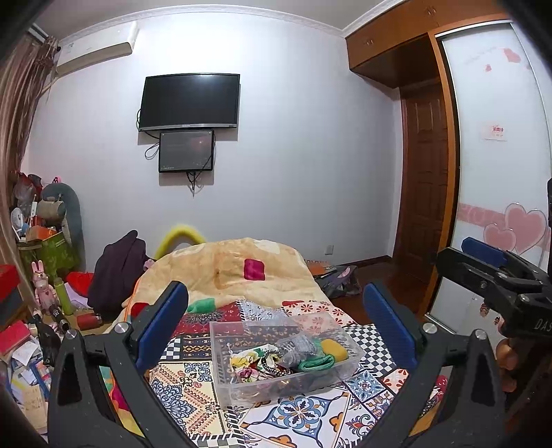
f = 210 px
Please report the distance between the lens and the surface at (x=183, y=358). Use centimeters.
~33.4 cm.

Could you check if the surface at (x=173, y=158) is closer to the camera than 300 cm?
Yes.

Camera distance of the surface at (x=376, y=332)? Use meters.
~0.450 m.

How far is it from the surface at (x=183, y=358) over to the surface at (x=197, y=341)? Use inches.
~2.7 in.

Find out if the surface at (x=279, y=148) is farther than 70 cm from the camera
Yes.

